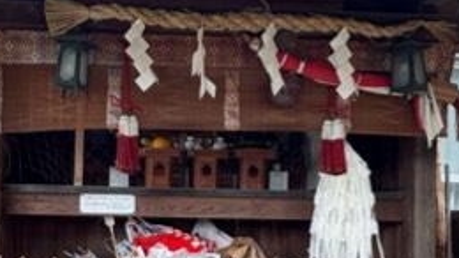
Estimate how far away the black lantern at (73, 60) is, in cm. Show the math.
Edge pixels: (75, 35), (70, 92)
True size ≈ 26.0 cm
Size in pixels = √((75 − 70)² + (92 − 35)²) = 57 px
Focal length ≈ 680 px
Depth = focal length × true size / size in pixels = 680 × 26.0 / 57 = 310.2 cm
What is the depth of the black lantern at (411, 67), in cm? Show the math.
Edge pixels: (406, 36), (411, 97)
True size ≈ 27.8 cm
Size in pixels = √((411 − 406)² + (97 − 36)²) = 61 px
Depth = focal length × true size / size in pixels = 680 × 27.8 / 61 = 309.9 cm
